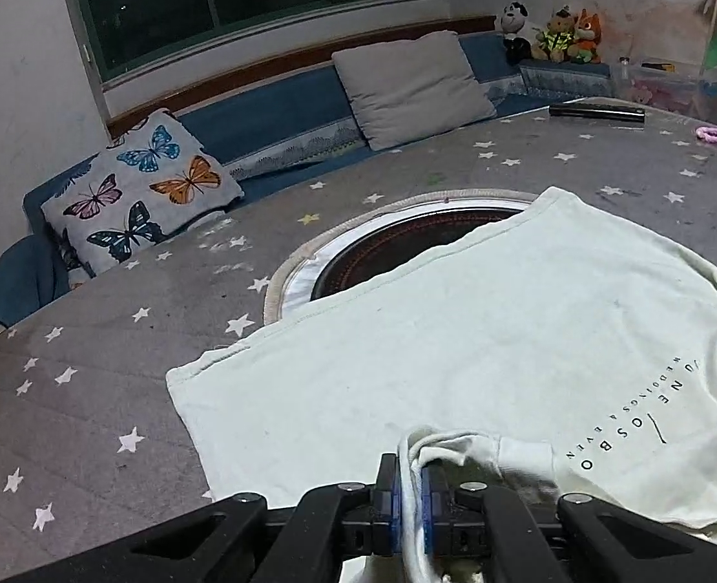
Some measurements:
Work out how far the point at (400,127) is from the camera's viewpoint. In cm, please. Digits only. 185.9
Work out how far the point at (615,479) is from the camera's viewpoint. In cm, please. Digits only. 16.4
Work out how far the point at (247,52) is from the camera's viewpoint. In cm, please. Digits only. 226.7
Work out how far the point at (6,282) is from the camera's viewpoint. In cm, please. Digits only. 123.3
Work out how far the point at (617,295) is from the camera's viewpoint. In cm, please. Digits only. 30.1
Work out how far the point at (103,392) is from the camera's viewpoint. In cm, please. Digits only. 35.6
